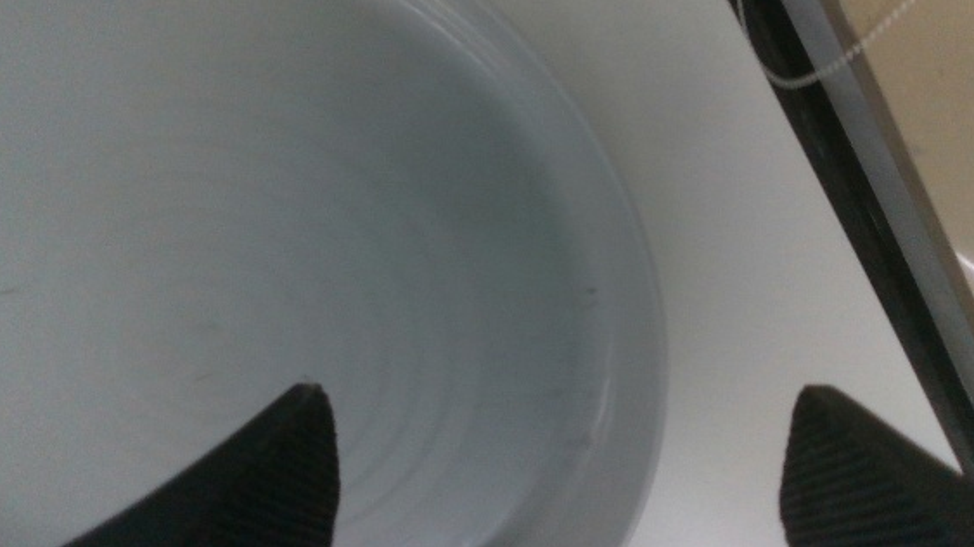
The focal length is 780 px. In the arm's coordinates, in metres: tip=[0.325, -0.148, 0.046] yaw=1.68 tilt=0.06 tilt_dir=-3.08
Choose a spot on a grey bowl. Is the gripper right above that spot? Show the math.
Grey bowl: at (312, 243)
Going straight down, the gripper lands at: (542, 319)
Error right in the picture ≈ -0.049 m
Error up in the picture ≈ 0.017 m
Picture right, in the arm's axes = (cos(yaw), sin(yaw)) = (cos(1.68), sin(1.68)) = (-0.109, 0.994)
Picture up, in the arm's axes = (-sin(yaw), cos(yaw)) = (-0.994, -0.109)
Move = error right * picture right + error up * picture up = -0.049 * (-0.109, 0.994) + 0.017 * (-0.994, -0.109) = (-0.012, -0.051) m
Goal = tip + move = (0.325, -0.148) + (-0.012, -0.051) = (0.313, -0.199) m
Length of the move = sqrt((-0.012)^2 + (-0.051)^2) = 0.052 m
Lined up (within 0.02 m)? 0.052 >= 0.02, so no
